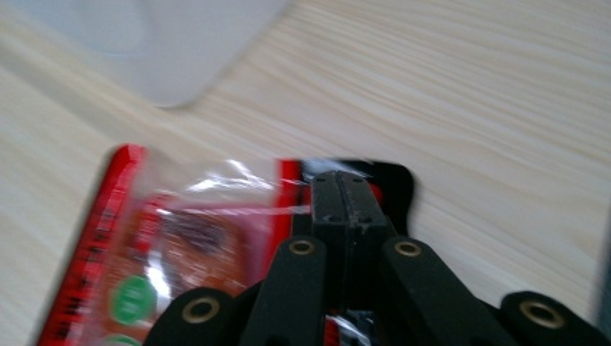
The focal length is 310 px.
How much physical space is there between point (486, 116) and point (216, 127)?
0.509 ft

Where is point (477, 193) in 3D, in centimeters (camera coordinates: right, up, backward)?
(8.8, -1.1, -15.9)

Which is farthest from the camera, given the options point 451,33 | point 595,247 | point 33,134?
point 451,33

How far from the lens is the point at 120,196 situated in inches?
6.33

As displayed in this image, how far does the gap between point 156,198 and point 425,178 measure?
0.14m

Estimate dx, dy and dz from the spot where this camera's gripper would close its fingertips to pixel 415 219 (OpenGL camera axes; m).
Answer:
(0.046, -0.017, -0.042)

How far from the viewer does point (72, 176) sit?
0.17m

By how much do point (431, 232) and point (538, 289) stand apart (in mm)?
51

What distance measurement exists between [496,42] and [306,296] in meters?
0.22

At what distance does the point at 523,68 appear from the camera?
19.4cm

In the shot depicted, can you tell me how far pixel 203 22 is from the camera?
0.21m

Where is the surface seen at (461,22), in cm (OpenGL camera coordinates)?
(10.7, 10.3, -21.2)

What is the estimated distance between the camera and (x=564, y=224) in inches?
5.96

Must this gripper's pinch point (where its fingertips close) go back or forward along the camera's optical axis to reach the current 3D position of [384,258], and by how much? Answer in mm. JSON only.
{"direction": "back", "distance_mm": 44}

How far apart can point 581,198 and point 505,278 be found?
0.06m

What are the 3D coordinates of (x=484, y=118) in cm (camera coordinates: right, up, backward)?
(10.3, 3.1, -17.9)

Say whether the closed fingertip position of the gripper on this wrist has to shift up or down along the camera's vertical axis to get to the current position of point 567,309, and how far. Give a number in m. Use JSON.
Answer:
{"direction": "down", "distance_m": 0.017}

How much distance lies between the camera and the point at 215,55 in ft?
0.65

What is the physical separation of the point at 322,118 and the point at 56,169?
5.85 inches

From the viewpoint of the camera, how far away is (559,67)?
0.19 metres

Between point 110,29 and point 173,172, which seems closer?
point 173,172

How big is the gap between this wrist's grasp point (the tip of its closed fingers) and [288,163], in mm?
58

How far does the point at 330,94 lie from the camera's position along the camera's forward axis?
188mm

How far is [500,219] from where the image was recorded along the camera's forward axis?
15.4cm

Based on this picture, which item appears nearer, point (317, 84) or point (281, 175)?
point (281, 175)

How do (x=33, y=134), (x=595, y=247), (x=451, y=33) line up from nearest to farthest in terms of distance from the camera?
(x=595, y=247) < (x=33, y=134) < (x=451, y=33)
